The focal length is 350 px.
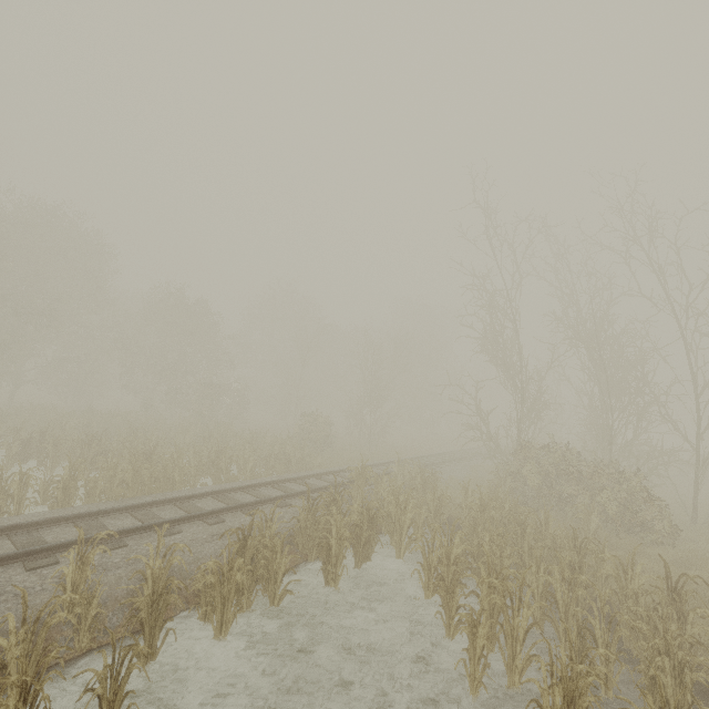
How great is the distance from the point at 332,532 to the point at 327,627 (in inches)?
73.3

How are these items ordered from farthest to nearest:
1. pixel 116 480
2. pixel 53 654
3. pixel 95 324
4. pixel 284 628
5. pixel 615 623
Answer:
pixel 95 324 → pixel 116 480 → pixel 615 623 → pixel 284 628 → pixel 53 654

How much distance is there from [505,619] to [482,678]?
0.95 m

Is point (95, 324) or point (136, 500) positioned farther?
point (95, 324)

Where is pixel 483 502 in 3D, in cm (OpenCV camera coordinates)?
(396, 454, 1088)

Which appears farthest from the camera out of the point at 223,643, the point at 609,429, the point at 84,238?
the point at 84,238

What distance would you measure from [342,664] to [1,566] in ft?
21.6

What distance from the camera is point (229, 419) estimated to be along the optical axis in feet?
104

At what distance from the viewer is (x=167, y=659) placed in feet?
19.9

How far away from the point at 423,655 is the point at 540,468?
1123 centimetres

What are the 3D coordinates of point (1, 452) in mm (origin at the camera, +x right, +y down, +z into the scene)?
(-17247, 4792, 17328)

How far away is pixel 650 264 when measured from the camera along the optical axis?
17203 mm

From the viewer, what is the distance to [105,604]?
627 centimetres

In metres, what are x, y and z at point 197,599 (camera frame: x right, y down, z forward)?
(-2.97, 4.65, 6.71)

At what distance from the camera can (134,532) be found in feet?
27.5

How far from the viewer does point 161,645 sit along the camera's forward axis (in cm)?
571

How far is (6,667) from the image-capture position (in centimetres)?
458

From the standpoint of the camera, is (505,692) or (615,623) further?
(615,623)

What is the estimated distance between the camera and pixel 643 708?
5184 mm

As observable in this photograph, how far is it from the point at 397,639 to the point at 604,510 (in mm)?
11568

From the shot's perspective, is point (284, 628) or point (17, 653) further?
point (284, 628)

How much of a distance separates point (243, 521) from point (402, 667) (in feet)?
18.0
